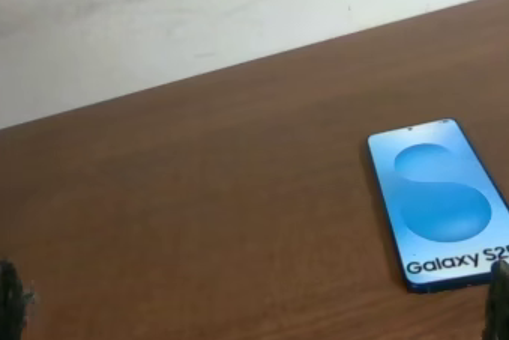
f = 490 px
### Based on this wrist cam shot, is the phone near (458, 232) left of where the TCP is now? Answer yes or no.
No

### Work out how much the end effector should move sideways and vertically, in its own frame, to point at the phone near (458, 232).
Right by 121 mm, down by 124 mm

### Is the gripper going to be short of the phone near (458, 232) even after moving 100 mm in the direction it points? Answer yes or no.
Yes

